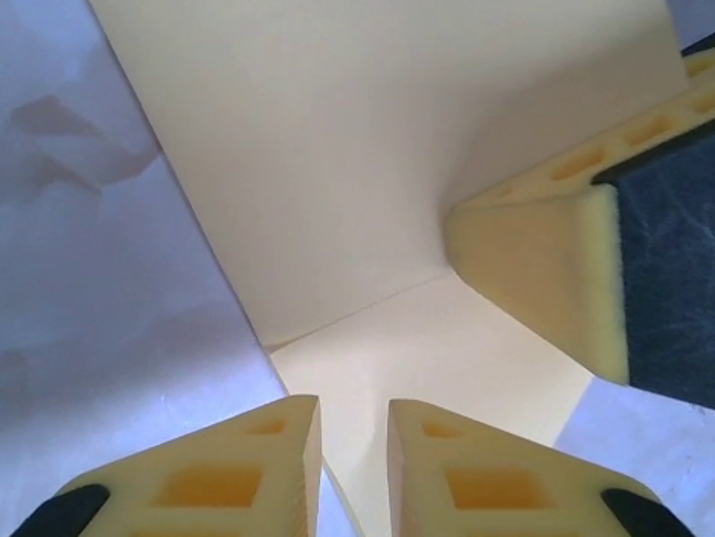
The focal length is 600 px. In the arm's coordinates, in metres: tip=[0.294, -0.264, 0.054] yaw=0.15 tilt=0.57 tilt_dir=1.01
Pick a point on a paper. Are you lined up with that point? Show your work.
Paper: pixel (359, 28)
Going straight down, the gripper lands at: (283, 358)
Offset right in the image ~ 0.012 m
Offset up in the image ~ 0.070 m
Image right, in the arm's axes = (cos(yaw), sin(yaw)) = (cos(0.15), sin(0.15)) = (0.989, 0.149)
Image up, in the arm's axes = (-sin(yaw), cos(yaw)) = (-0.149, 0.989)
Move = offset right * image right + offset up * image up = 0.012 * (0.989, 0.149) + 0.070 * (-0.149, 0.989) = (0.001, 0.071) m
New position = tip + move = (0.294, -0.264) + (0.001, 0.071) = (0.295, -0.193) m
Distance to move = sqrt(0.001**2 + 0.071**2) = 0.071 m
Lined up (within 0.02 m)? 0.071 >= 0.02, so no
